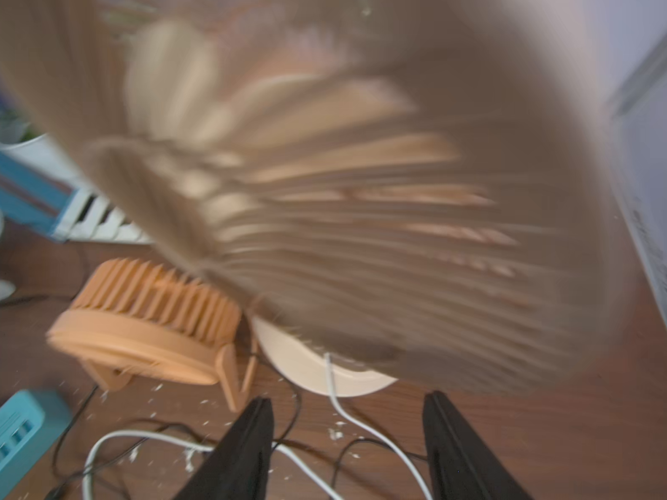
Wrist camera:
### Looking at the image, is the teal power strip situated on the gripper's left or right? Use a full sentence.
The lateral correction needed for the teal power strip is to the left.

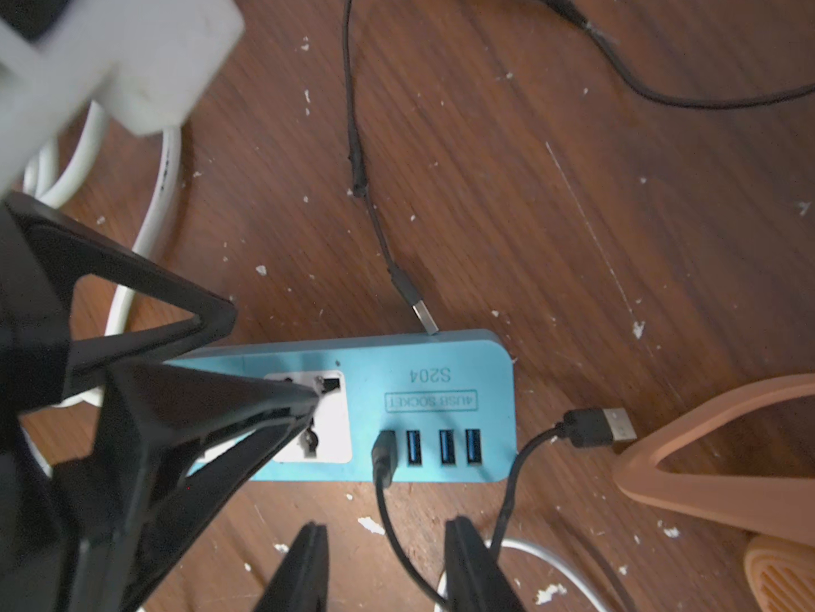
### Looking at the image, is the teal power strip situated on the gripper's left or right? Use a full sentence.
The lateral correction needed for the teal power strip is to the right.

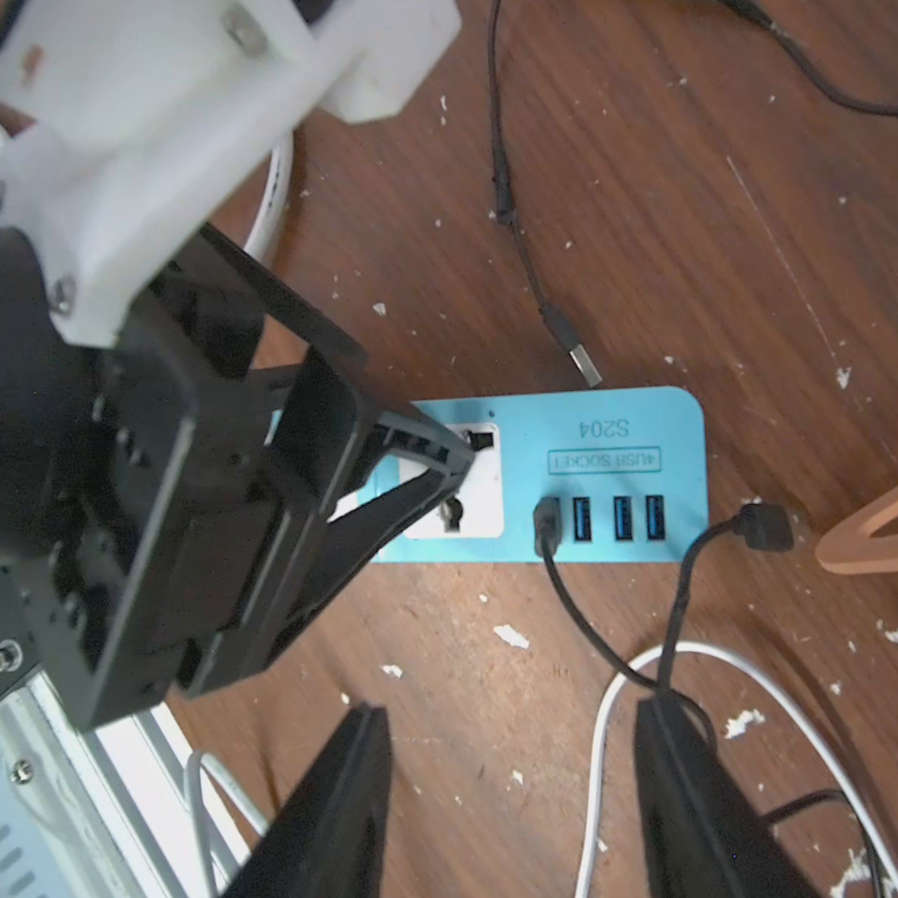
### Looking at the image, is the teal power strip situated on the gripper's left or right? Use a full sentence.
The lateral correction needed for the teal power strip is to the right.

